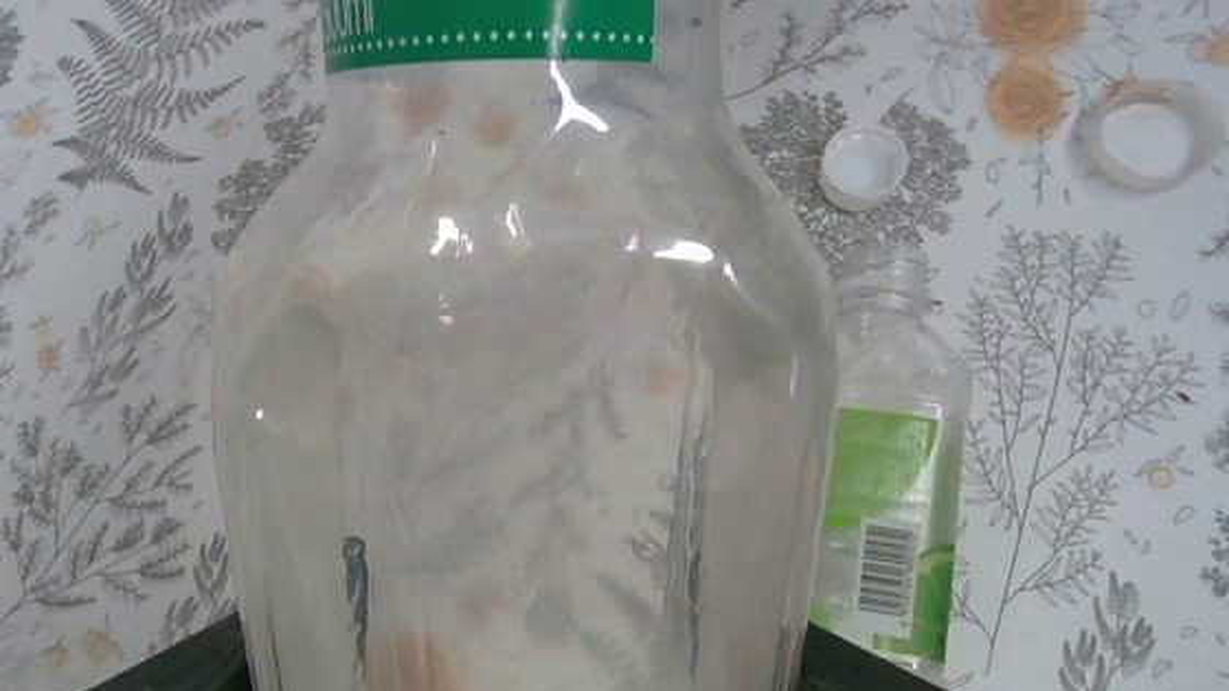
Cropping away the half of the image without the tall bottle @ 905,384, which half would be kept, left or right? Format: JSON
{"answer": "right"}
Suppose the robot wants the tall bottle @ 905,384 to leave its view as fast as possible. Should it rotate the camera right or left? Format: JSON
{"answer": "left"}
